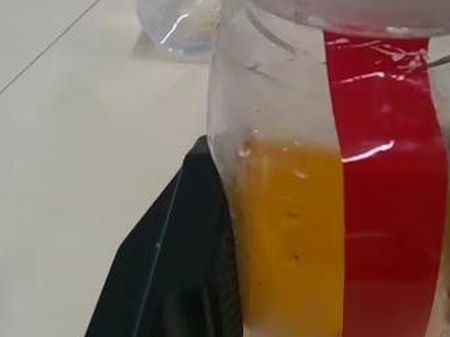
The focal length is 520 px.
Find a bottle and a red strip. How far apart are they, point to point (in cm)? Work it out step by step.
Bottle: pixel (376, 129), depth ≈ 5.6 cm
Red strip: pixel (393, 149), depth ≈ 5.5 cm
Gap across the image ≈ 0.3 cm
Depth gap = 5.6 - 5.5 = 0.1 cm
Total distance = sqrt(gap across the image^2 + depth gap^2) = sqrt(0.3^2 + 0.1^2) = 0.3 cm
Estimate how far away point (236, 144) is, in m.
0.063
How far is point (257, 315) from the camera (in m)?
0.070
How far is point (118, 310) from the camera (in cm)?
5.7
